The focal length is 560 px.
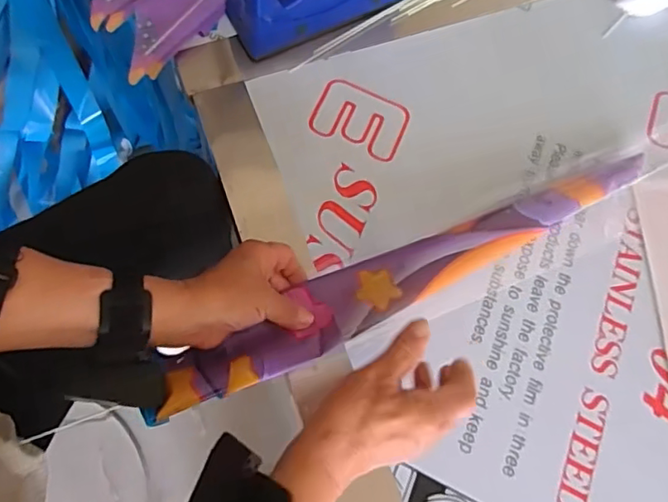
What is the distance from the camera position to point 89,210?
1.609 ft

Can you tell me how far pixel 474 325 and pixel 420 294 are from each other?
7.4 cm

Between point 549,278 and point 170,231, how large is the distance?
353mm

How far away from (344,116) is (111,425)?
2.009ft

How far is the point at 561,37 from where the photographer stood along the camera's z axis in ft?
2.079

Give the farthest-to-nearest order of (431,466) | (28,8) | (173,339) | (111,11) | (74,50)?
(74,50), (28,8), (111,11), (431,466), (173,339)

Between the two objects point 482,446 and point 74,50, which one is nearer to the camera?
point 482,446

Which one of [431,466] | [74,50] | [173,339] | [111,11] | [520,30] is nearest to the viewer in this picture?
[173,339]

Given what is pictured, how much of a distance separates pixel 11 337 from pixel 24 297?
31 millimetres

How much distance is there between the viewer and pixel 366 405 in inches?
14.42

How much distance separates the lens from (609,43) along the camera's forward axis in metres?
0.640

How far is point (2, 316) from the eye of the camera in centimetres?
33.4

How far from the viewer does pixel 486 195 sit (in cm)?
55.5

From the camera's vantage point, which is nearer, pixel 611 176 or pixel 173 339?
pixel 173 339

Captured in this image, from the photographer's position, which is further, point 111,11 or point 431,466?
point 111,11

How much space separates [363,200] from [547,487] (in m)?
0.279

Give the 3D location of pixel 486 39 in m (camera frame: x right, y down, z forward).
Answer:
(0.163, -0.233, 0.622)

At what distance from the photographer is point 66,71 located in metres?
0.857

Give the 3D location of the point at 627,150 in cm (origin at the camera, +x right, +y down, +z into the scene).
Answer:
(28.1, -10.1, 58.4)

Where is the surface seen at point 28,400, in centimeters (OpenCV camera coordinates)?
(-22.5, 10.9, 40.0)

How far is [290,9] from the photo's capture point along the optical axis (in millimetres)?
531

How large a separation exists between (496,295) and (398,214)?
11.2 cm

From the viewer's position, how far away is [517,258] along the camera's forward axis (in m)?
0.554
